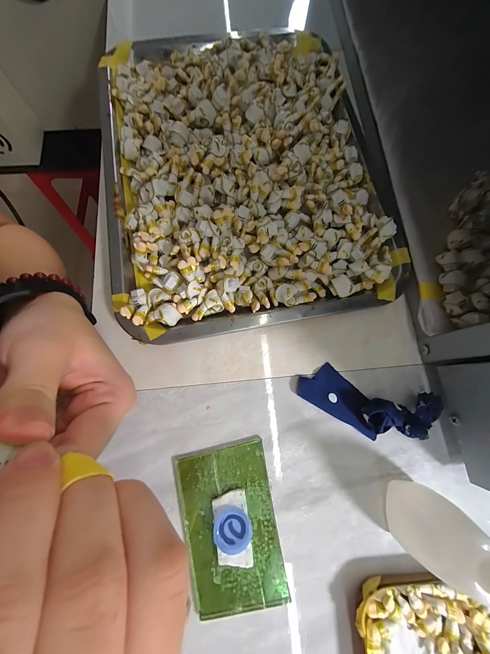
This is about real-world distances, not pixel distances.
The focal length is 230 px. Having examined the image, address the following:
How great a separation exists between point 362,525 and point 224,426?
0.128m

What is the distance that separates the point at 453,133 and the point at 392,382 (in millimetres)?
275

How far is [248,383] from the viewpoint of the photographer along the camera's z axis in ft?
0.662

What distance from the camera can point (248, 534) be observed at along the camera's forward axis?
16.8 centimetres

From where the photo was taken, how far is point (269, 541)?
0.565 feet

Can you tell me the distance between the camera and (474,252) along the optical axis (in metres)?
0.198

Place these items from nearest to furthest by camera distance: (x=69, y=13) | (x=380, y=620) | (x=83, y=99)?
(x=380, y=620), (x=69, y=13), (x=83, y=99)

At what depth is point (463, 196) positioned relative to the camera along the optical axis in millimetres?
217

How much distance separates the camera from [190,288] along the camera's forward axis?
18.5 cm

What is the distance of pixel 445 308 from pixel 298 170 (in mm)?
177

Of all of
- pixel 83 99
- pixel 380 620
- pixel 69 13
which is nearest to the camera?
pixel 380 620

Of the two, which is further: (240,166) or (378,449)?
(240,166)

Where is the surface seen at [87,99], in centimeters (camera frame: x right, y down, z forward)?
(-28.6, -41.5, 42.6)

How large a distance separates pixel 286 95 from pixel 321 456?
0.361 metres

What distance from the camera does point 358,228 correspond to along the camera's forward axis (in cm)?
21.6

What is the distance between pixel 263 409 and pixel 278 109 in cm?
29.8

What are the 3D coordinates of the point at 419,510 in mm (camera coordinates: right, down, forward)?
(114, 120, 153)

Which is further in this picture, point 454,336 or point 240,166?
point 240,166

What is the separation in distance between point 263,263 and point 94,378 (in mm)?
151

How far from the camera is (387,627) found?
154 millimetres

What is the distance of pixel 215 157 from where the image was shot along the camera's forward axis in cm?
21.0

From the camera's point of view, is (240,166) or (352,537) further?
(240,166)

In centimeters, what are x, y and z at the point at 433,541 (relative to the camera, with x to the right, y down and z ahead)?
(11.4, 13.1, 14.2)
